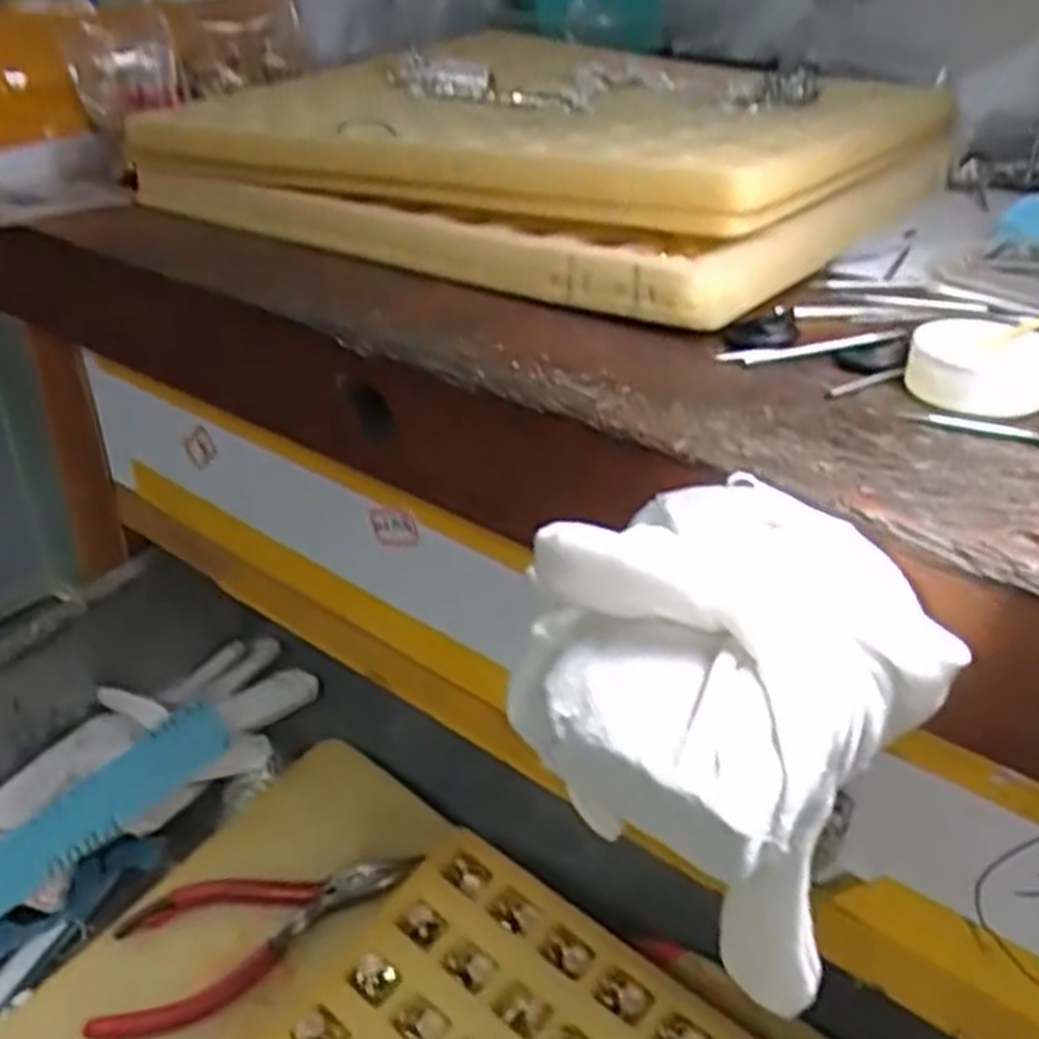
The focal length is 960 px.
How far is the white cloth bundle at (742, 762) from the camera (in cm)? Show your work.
Endpoints: (900, 568), (720, 959)
Physical span ≈ 8.6 cm
Span in the image = sqrt((900 - 720)^2 + (959 - 568)^2) = 430 px
Distance = focal length * physical span / span in the image = 960 * 8.6 / 430 = 19.2 cm
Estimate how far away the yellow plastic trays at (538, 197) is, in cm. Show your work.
Endpoints: (130, 118), (900, 213)
Physical span ≈ 31.1 cm
Span in the image = sqrt((900 - 130)^2 + (213 - 118)^2) = 776 px
Distance = focal length * physical span / span in the image = 960 * 31.1 / 776 = 38.5 cm
